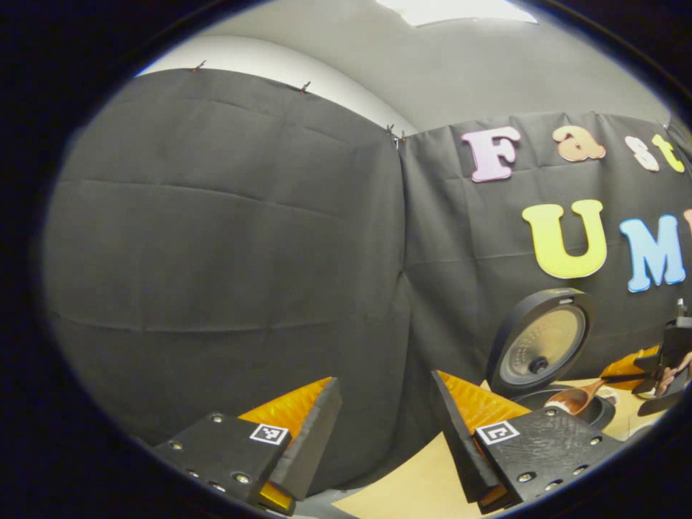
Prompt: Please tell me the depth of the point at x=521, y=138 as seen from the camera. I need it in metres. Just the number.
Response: 0.689

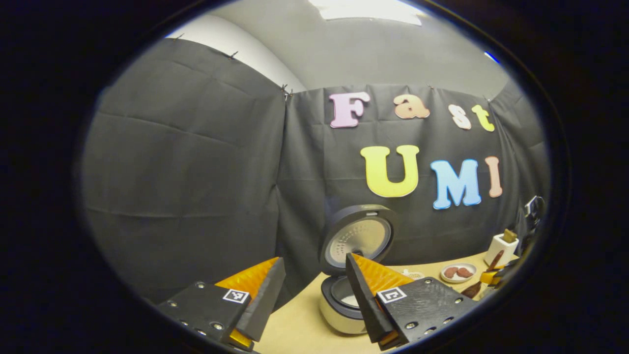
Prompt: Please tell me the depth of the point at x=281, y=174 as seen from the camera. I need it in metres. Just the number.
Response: 1.035

